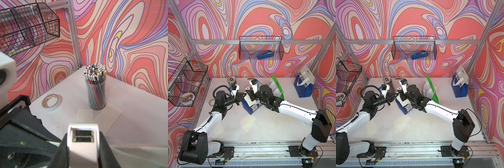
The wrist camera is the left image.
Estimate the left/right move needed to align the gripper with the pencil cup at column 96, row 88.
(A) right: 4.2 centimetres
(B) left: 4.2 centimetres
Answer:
A
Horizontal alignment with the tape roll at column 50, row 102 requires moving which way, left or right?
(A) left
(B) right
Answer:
A
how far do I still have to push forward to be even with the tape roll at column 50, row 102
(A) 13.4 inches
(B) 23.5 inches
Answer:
A
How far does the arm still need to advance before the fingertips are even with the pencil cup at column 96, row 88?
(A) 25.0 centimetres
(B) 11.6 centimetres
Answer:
A
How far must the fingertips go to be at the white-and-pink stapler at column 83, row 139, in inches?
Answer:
0.3 inches
